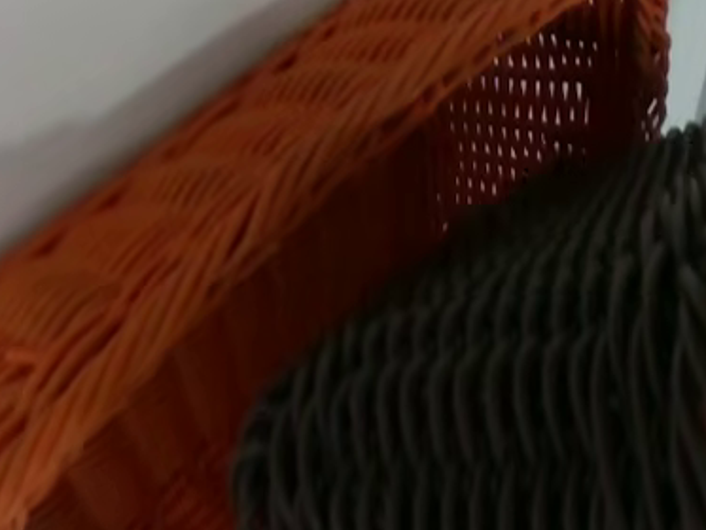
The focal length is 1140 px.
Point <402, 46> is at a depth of 312 mm.
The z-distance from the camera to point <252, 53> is 355 mm.
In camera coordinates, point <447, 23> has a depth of 309 mm.
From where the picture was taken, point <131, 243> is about 273 mm away.
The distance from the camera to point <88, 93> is 309 mm.
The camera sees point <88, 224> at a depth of 297 mm.
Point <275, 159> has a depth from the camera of 271 mm.
